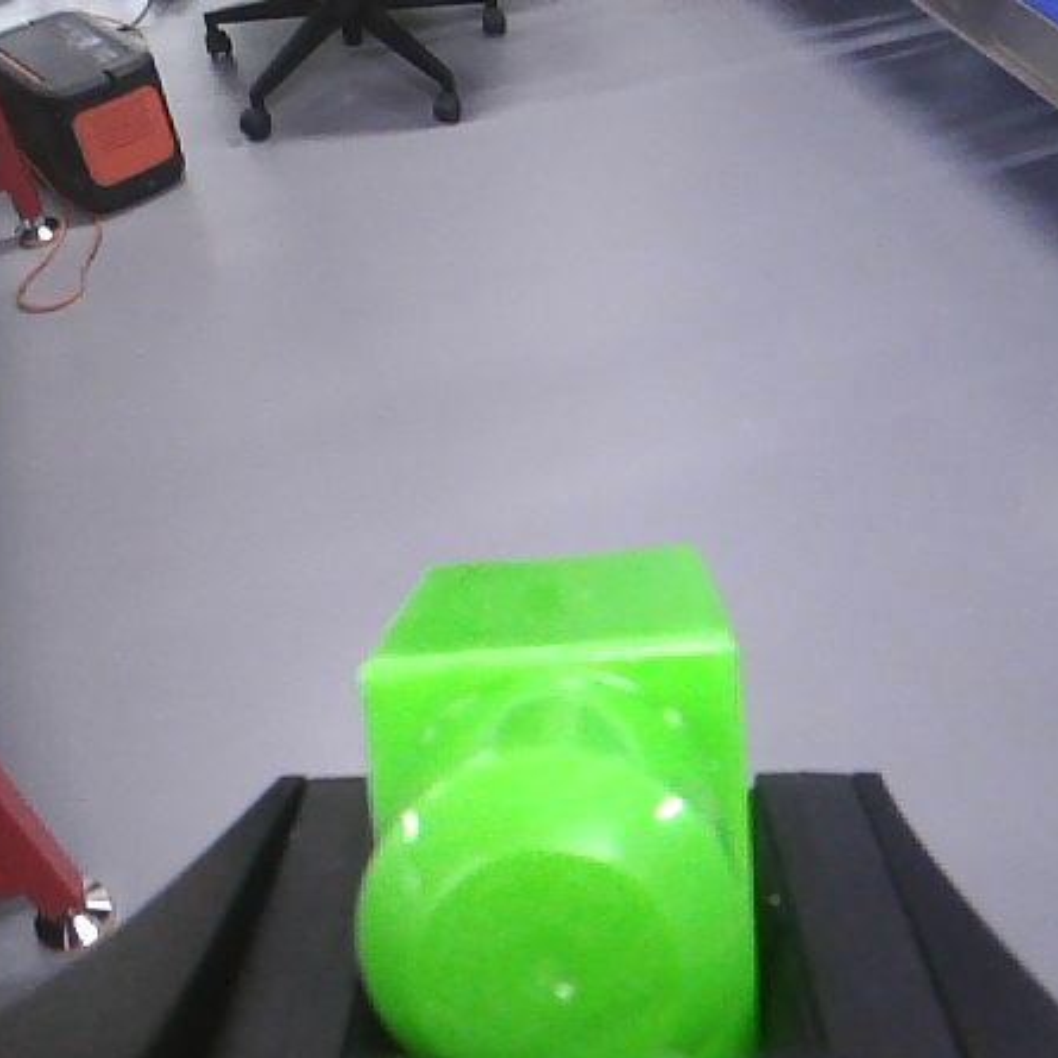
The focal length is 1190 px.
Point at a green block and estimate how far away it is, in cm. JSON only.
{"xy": [557, 945], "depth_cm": 8.9}
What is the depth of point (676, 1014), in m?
0.093
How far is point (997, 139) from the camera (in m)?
2.266
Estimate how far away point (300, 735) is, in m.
1.402
